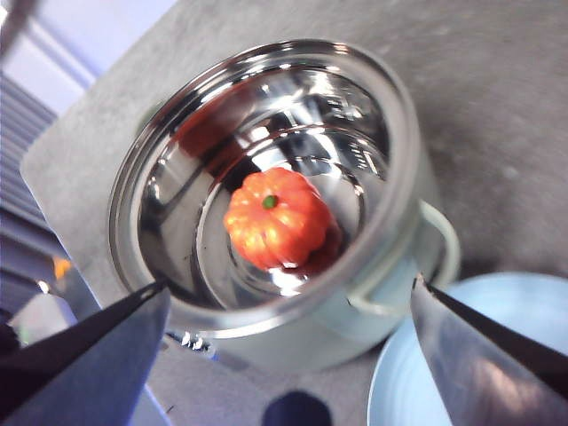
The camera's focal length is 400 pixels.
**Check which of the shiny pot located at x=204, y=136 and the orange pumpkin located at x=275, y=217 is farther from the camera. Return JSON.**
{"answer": "shiny pot"}

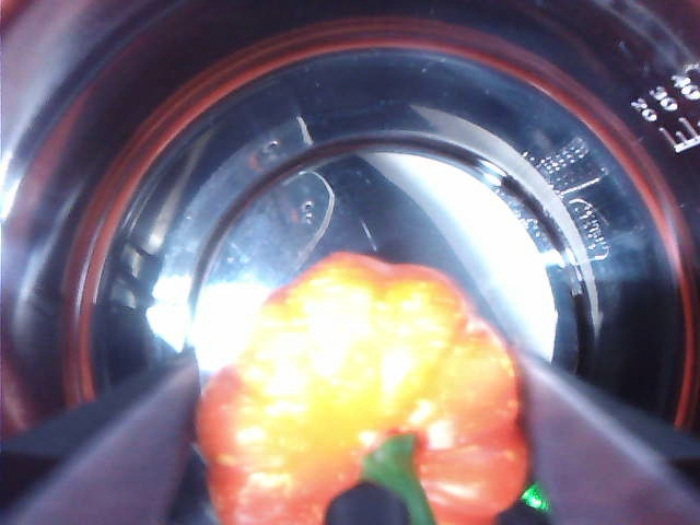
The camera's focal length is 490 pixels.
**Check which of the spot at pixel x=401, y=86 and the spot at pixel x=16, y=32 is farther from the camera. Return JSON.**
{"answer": "spot at pixel x=401, y=86"}

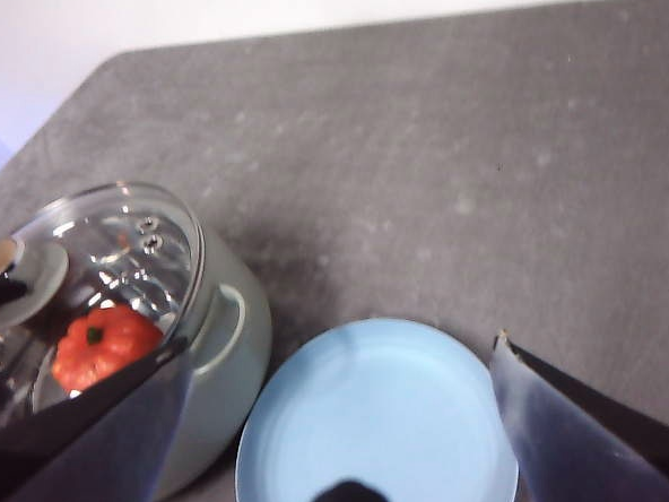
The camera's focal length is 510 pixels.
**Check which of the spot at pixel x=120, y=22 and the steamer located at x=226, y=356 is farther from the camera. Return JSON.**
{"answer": "spot at pixel x=120, y=22"}

